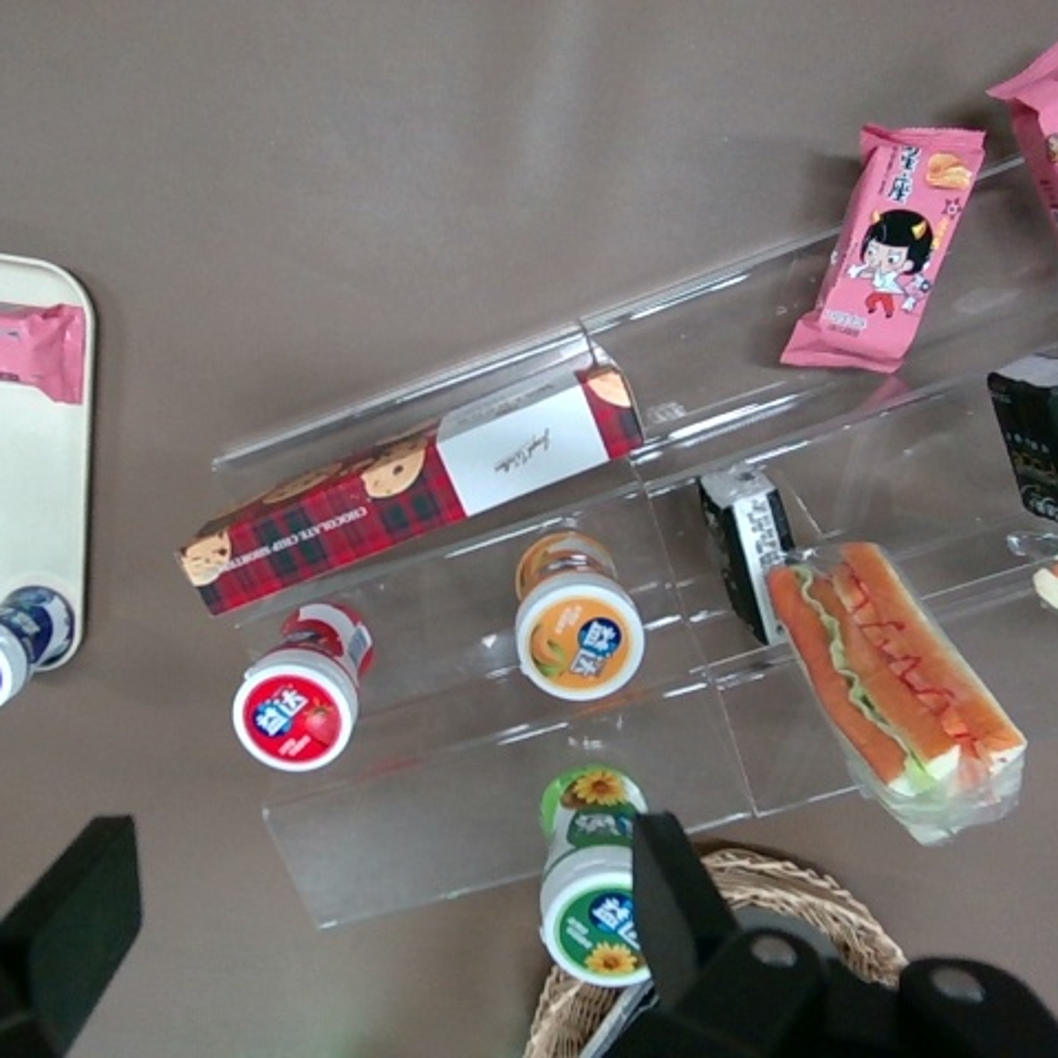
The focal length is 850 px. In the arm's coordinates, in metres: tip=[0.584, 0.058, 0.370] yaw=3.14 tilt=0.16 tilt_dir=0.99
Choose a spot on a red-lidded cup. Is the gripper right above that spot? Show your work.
Red-lidded cup: at (296, 710)
Where the gripper would land: (475, 497)
Error right in the picture ≈ -0.079 m
Error up in the picture ≈ -0.083 m
Picture right, in the arm's axes = (cos(yaw), sin(yaw)) = (cos(3.14), sin(3.14)) = (-1.000, 0.002)
Picture up, in the arm's axes = (-sin(yaw), cos(yaw)) = (-0.002, -1.000)
Move = error right × picture right + error up × picture up = -0.079 × (-1.000, 0.002) + (-0.083) × (-0.002, -1.000) = (0.079, 0.083) m
Goal = tip + move = (0.584, 0.058) + (0.079, 0.083) = (0.663, 0.141) m
Distance to move = √(0.079² + 0.083²) = 0.115 m
Lined up (within 0.02 m)? 0.115 ≥ 0.02, so no
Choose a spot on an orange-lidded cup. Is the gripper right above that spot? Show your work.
Orange-lidded cup: at (580, 644)
Where the gripper would land: (475, 497)
Error right in the picture ≈ 0.047 m
Error up in the picture ≈ -0.051 m
Picture right, in the arm's axes = (cos(yaw), sin(yaw)) = (cos(3.14), sin(3.14)) = (-1.000, 0.002)
Picture up, in the arm's axes = (-sin(yaw), cos(yaw)) = (-0.002, -1.000)
Move = error right × picture right + error up × picture up = 0.047 × (-1.000, 0.002) + (-0.051) × (-0.002, -1.000) = (-0.047, 0.051) m
Goal = tip + move = (0.584, 0.058) + (-0.047, 0.051) = (0.537, 0.109) m
Distance to move = √((-0.047)² + 0.051²) = 0.069 m
Lined up (within 0.02 m)? 0.069 ≥ 0.02, so no
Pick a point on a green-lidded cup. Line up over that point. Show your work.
Green-lidded cup: at (594, 904)
Where the gripper would land: (475, 497)
Error right in the picture ≈ 0.050 m
Error up in the picture ≈ -0.134 m
Picture right, in the arm's axes = (cos(yaw), sin(yaw)) = (cos(3.14), sin(3.14)) = (-1.000, 0.002)
Picture up, in the arm's axes = (-sin(yaw), cos(yaw)) = (-0.002, -1.000)
Move = error right × picture right + error up × picture up = 0.050 × (-1.000, 0.002) + (-0.134) × (-0.002, -1.000) = (-0.050, 0.134) m
Goal = tip + move = (0.584, 0.058) + (-0.050, 0.134) = (0.534, 0.192) m
Distance to move = √((-0.050)² + 0.134²) = 0.143 m
Lined up already (within 0.02 m)? 0.143 ≥ 0.02, so no
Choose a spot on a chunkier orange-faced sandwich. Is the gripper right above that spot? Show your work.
Chunkier orange-faced sandwich: at (887, 686)
Where the gripper would land: (475, 497)
Error right in the picture ≈ 0.153 m
Error up in the picture ≈ -0.045 m
Picture right, in the arm's axes = (cos(yaw), sin(yaw)) = (cos(3.14), sin(3.14)) = (-1.000, 0.002)
Picture up, in the arm's axes = (-sin(yaw), cos(yaw)) = (-0.002, -1.000)
Move = error right × picture right + error up × picture up = 0.153 × (-1.000, 0.002) + (-0.045) × (-0.002, -1.000) = (-0.153, 0.045) m
Goal = tip + move = (0.584, 0.058) + (-0.153, 0.045) = (0.431, 0.103) m
Distance to move = √((-0.153)² + 0.045²) = 0.159 m
Lined up (within 0.02 m)? 0.159 ≥ 0.02, so no
